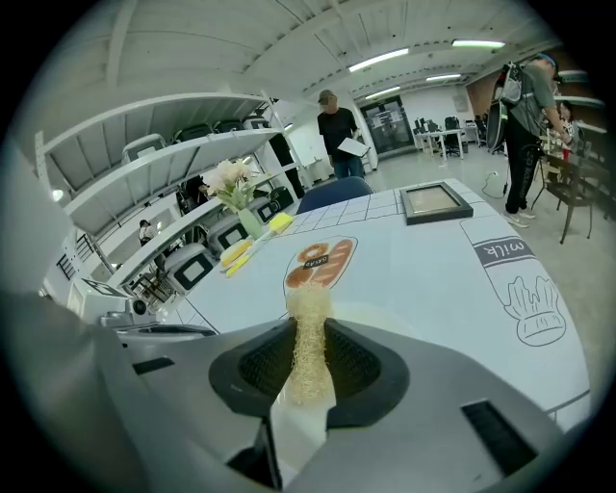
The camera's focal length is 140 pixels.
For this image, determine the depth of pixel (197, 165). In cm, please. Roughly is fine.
~97 cm.
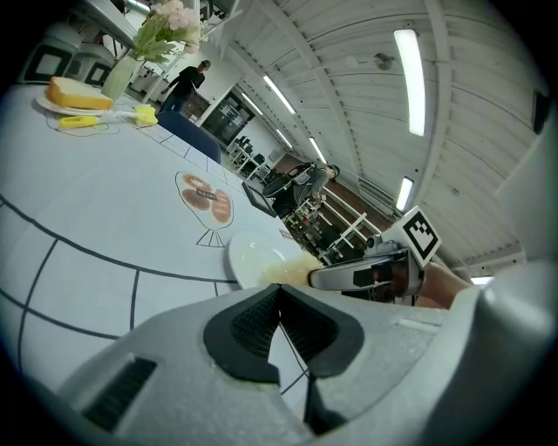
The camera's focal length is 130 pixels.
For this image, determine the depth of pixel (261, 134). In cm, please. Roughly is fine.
~422 cm.
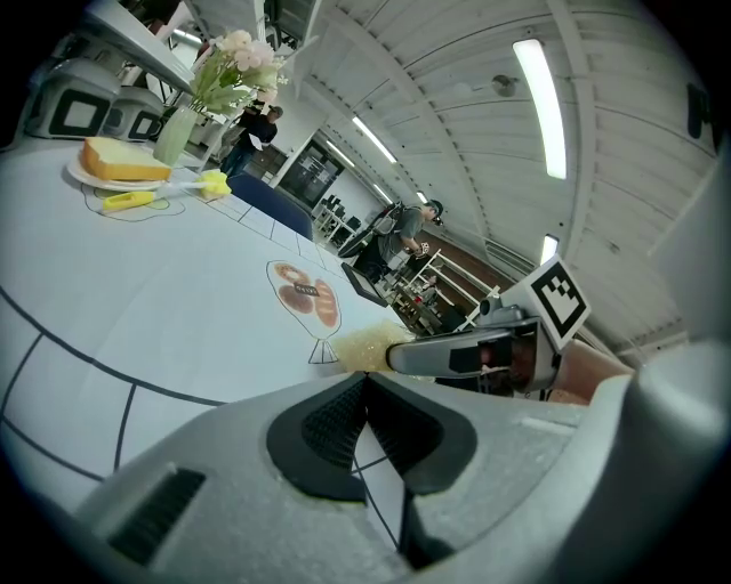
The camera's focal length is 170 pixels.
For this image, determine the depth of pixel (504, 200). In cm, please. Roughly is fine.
~220 cm.
